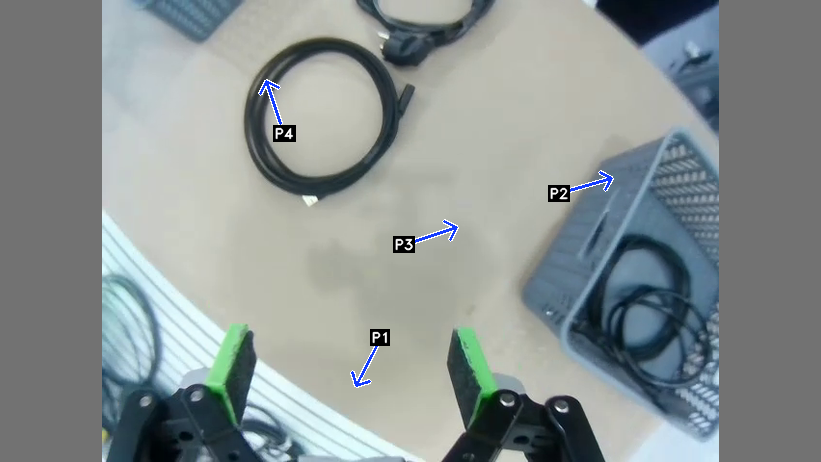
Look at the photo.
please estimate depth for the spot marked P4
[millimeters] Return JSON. {"estimate_mm": 332}
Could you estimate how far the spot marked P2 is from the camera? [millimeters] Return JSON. {"estimate_mm": 308}
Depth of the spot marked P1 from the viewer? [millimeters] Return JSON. {"estimate_mm": 362}
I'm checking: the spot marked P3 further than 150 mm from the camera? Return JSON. {"estimate": true}
